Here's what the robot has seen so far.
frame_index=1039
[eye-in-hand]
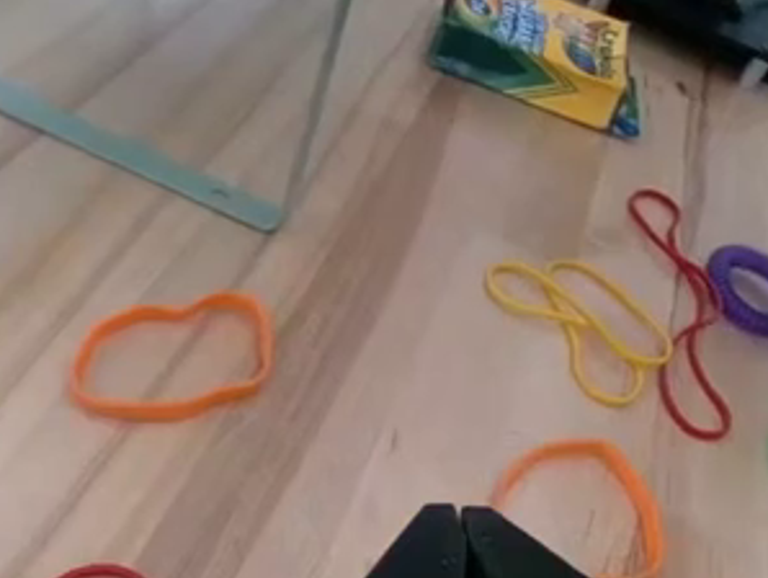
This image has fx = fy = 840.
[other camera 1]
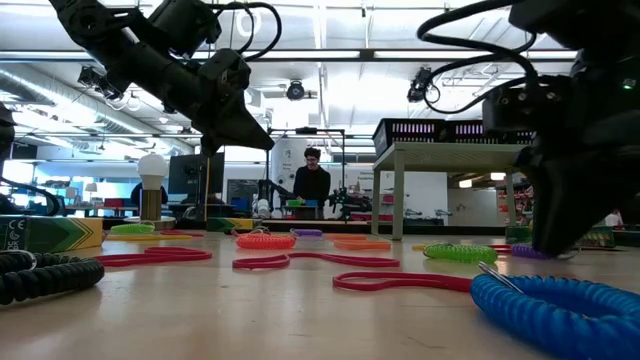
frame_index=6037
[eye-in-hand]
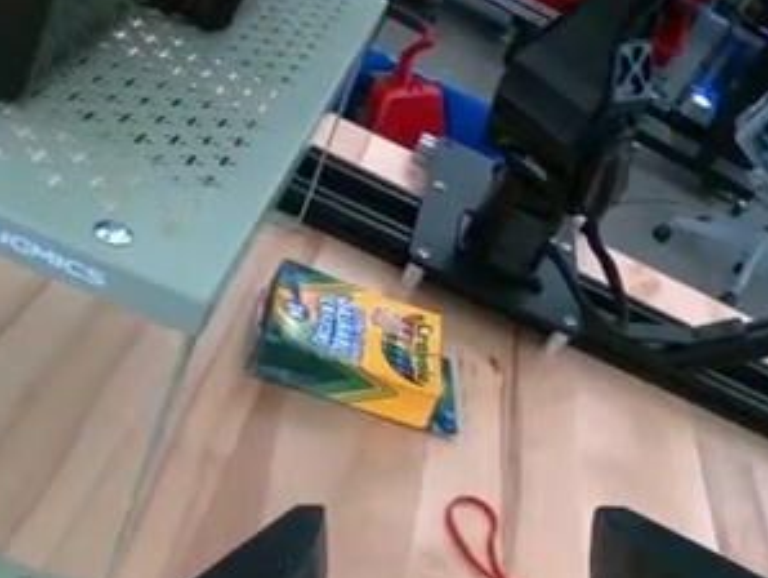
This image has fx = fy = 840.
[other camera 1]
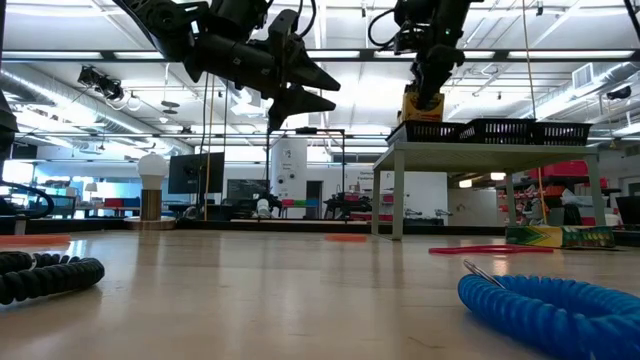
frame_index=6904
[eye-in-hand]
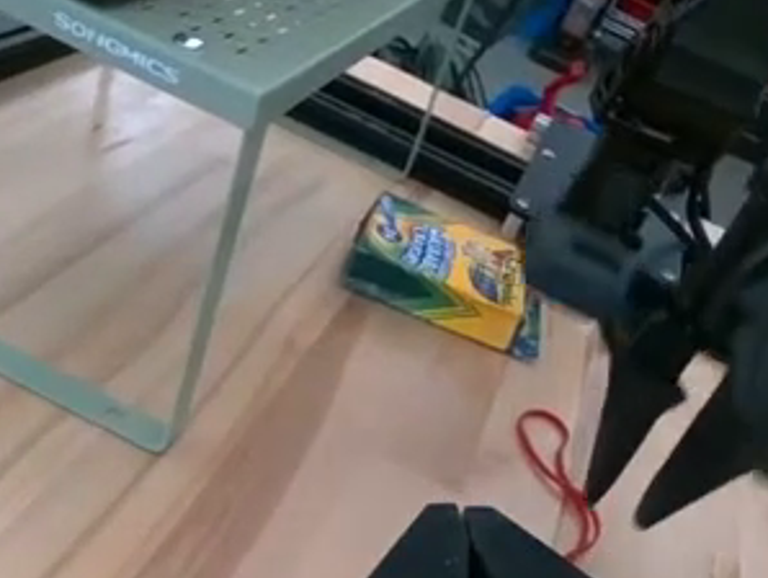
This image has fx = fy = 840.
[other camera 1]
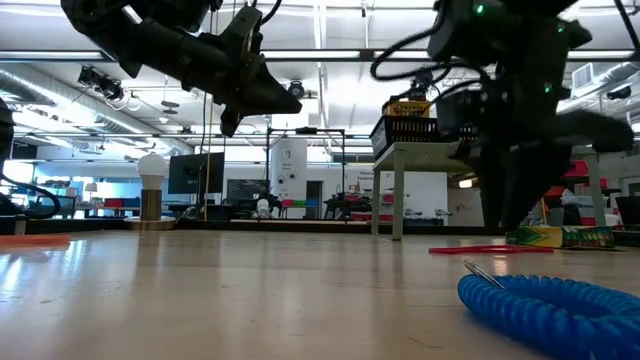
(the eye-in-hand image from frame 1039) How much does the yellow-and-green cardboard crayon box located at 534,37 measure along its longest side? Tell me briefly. Looks like 10.1 cm.
